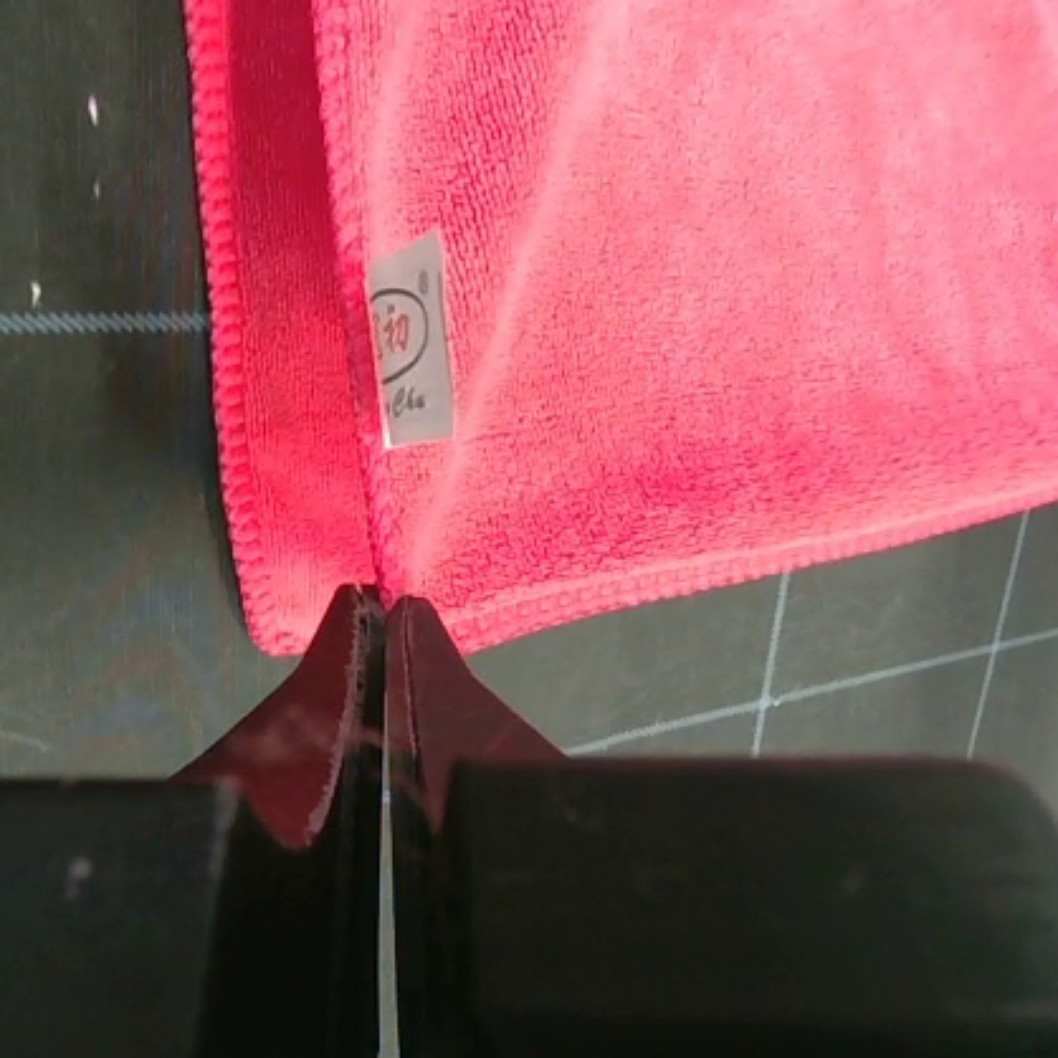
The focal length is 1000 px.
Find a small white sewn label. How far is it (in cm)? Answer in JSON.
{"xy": [411, 373], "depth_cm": 17.2}
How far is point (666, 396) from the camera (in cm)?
20.5
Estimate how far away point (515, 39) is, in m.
0.180
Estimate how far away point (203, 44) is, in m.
0.165
